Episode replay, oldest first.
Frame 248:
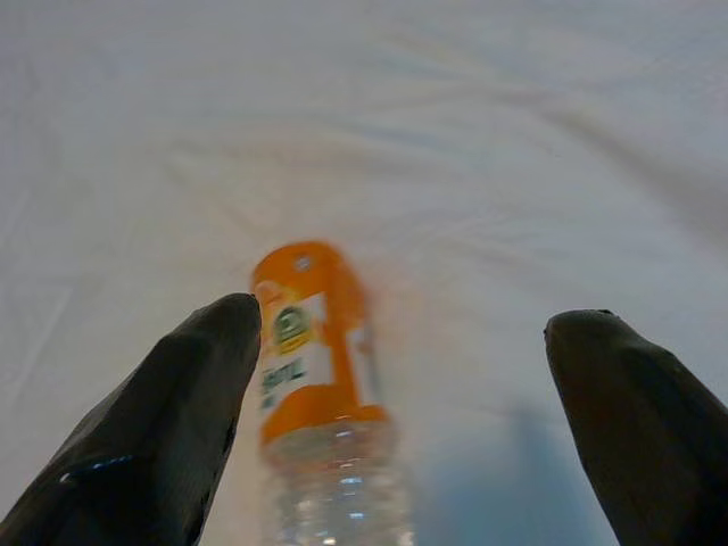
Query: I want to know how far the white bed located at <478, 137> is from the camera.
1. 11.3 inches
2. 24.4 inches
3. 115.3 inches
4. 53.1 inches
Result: 1.
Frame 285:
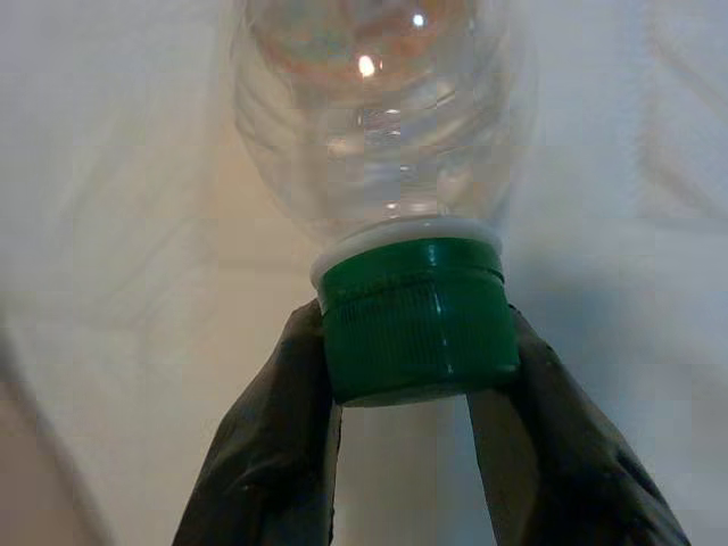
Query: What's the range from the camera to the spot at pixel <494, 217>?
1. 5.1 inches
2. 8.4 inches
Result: 1.
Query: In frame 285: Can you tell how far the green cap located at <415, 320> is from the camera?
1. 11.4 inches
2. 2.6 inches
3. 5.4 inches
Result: 2.
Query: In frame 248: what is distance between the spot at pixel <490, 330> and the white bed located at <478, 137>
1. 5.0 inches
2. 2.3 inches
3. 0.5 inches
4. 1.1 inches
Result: 1.
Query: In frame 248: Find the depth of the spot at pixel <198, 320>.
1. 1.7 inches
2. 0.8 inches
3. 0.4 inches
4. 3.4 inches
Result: 4.
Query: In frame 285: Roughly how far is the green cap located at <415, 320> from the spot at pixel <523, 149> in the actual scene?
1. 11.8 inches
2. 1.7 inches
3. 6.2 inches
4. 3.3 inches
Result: 4.
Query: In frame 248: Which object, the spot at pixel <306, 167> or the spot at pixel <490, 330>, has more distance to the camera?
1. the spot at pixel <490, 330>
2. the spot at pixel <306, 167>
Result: 2.
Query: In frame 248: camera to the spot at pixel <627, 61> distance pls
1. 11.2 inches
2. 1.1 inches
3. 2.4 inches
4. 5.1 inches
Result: 1.
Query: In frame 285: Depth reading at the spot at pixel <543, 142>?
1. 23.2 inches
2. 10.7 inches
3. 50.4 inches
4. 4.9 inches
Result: 4.
